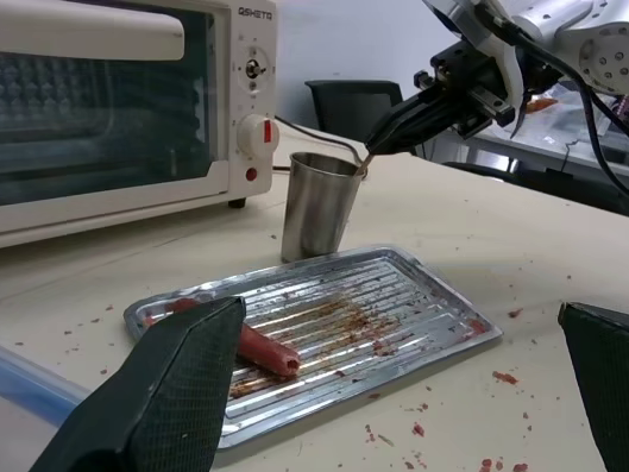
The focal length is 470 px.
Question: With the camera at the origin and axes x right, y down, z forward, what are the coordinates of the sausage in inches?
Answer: (-2.5, 1.4, 10.5)

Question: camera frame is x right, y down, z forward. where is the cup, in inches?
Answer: (-1.3, -3.1, 13.8)

